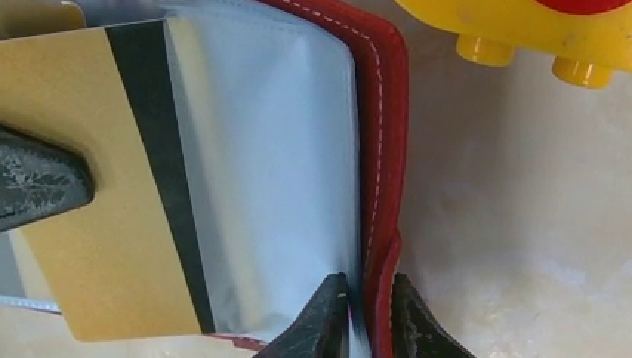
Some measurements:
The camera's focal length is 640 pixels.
- the spot at pixel (x=304, y=22) camera depth: 12.8 centimeters
- the spot at pixel (x=530, y=196) distance from viewpoint: 13.8 centimeters
- the spot at pixel (x=147, y=136) or the spot at pixel (x=391, y=21) in front: The spot at pixel (x=391, y=21)
- lens-to-spot at pixel (x=370, y=181) distance: 13.7 centimeters
